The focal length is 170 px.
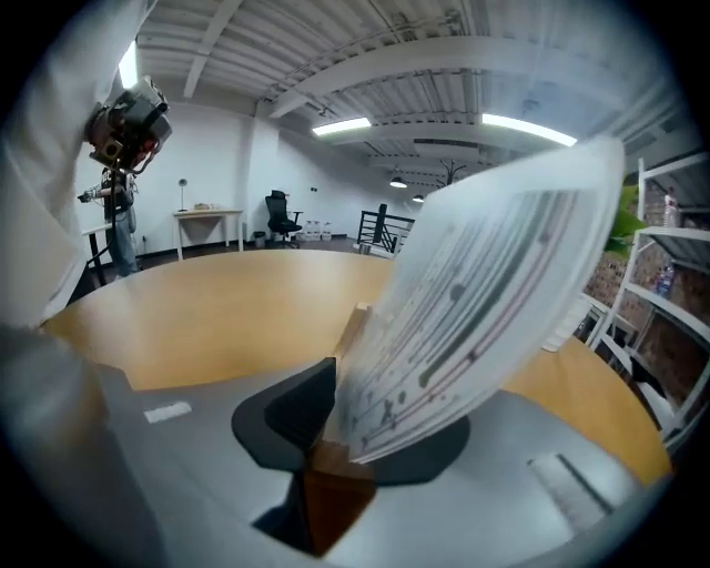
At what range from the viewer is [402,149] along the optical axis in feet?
14.047

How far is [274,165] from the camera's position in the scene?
308.6 centimetres

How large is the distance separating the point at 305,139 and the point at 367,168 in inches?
107.73

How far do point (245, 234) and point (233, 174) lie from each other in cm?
130.1

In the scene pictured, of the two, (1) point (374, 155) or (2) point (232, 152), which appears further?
(1) point (374, 155)

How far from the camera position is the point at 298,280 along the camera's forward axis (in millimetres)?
308

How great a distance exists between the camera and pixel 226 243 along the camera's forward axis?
3.119 m

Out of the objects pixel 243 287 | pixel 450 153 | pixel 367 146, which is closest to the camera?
pixel 243 287

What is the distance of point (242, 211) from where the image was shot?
2.317 meters

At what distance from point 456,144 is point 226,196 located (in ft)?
16.250

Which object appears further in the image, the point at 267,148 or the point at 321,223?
the point at 321,223

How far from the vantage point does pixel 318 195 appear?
4.605 m

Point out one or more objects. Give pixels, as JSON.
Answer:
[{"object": "printed white card", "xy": [488, 298]}]

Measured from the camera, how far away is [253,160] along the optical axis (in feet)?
8.827

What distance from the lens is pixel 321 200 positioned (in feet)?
15.458

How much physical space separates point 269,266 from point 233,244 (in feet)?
12.671

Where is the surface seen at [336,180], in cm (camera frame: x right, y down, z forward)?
(-46.7, -304.3, 484.0)

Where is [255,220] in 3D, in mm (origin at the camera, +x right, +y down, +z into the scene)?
(-2086, -1242, 3274)
